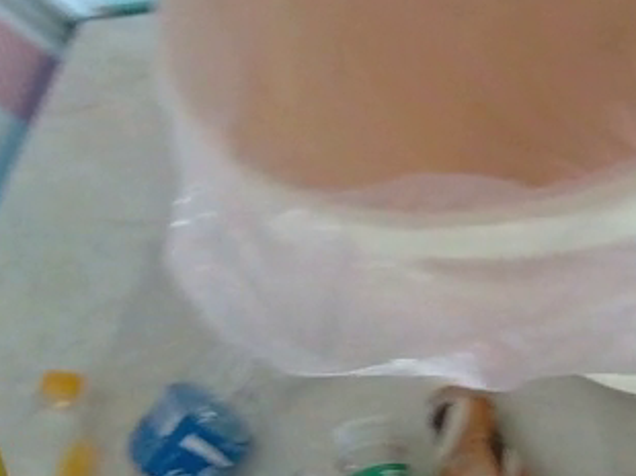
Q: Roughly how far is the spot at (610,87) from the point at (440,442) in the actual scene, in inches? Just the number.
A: 9.0
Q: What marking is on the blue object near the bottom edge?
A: A white patch or stripe
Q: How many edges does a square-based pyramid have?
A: Eight
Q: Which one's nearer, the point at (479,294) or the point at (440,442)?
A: point at (479,294)
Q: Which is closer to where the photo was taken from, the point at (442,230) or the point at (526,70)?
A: point at (442,230)
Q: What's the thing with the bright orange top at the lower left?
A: It looks like a small clear bottle with an orange cap.
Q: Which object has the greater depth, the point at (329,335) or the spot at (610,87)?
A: spot at (610,87)
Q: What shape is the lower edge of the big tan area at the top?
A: Curved, with rounded corner
